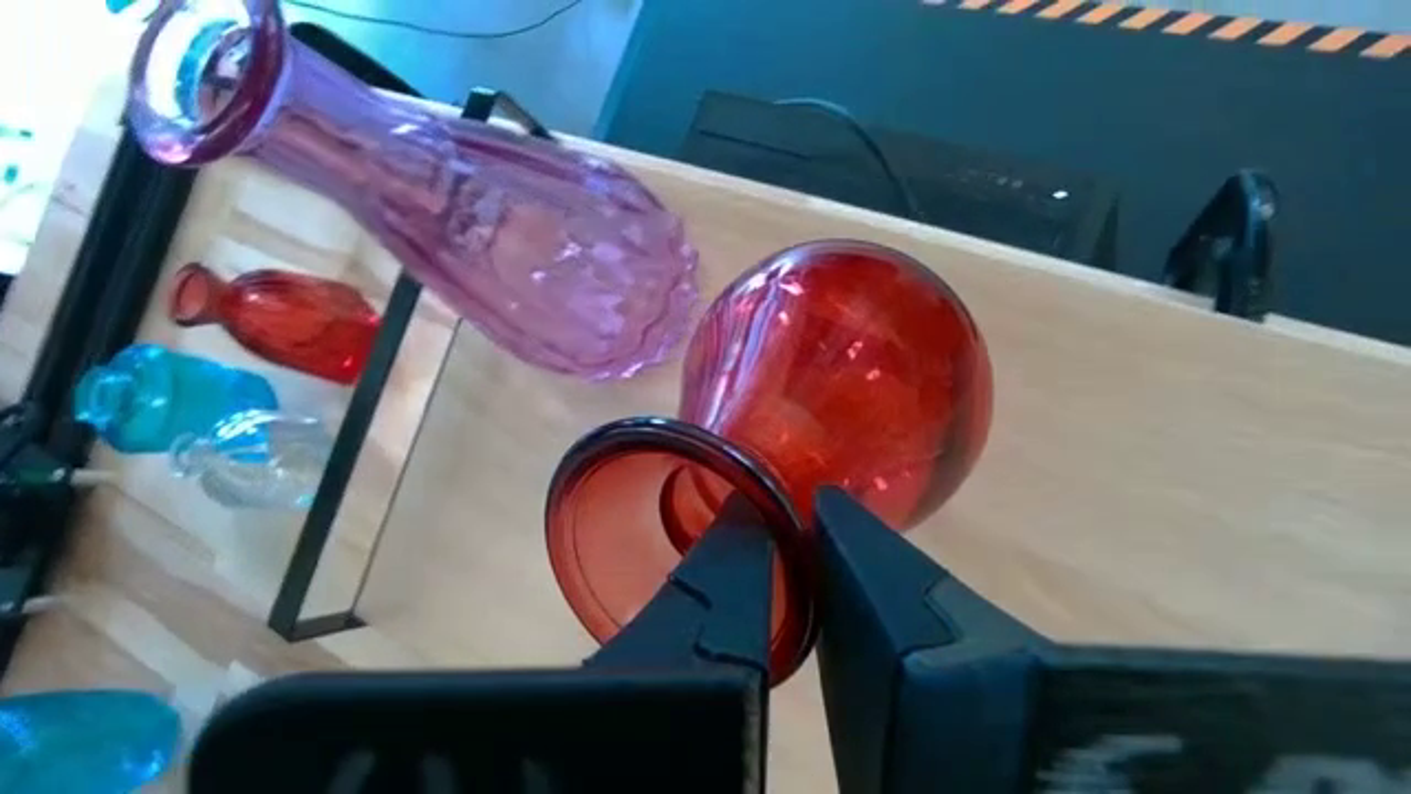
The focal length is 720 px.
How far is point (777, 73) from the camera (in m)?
1.333
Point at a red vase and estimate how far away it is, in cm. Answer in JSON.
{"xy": [300, 318], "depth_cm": 43.4}
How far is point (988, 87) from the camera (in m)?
1.189
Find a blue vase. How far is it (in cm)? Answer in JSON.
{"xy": [155, 398], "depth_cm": 43.8}
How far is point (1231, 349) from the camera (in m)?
0.186
